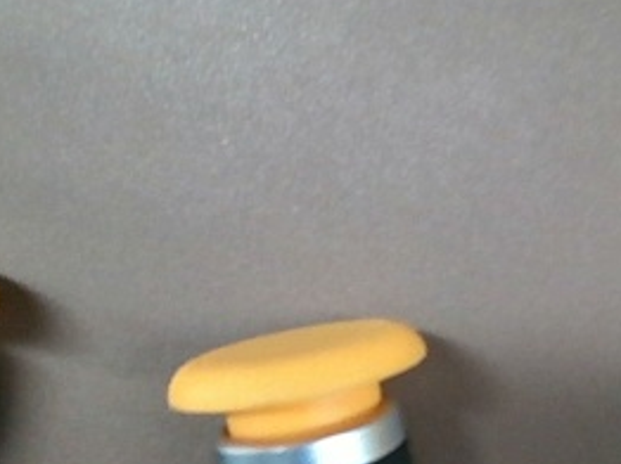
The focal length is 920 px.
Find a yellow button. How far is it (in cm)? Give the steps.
Location: (299, 384)
Opposite edges: (177, 409), (421, 360)
Size in the image = √((421 - 177)² + (409 - 360)²) = 249 px
True size ≈ 3.7 cm
Distance = focal length × true size / size in the image = 920 × 3.7 / 249 = 13.7 cm
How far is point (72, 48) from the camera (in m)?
0.162
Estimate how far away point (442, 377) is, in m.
0.155
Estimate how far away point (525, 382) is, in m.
0.152
